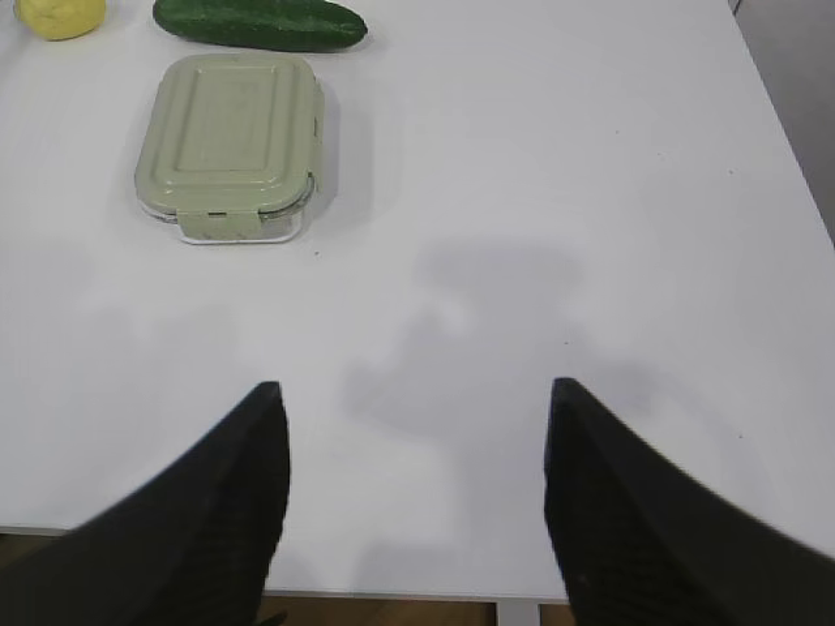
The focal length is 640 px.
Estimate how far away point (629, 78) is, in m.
0.525
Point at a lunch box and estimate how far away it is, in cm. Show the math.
Location: (231, 145)
Opposite edges: (141, 148), (324, 148)
Size in the image = 324 − 141 = 183 px
True size ≈ 11.1 cm
Distance = focal length × true size / size in the image = 640 × 11.1 / 183 = 38.8 cm
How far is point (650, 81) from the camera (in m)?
0.523
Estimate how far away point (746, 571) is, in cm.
6.4
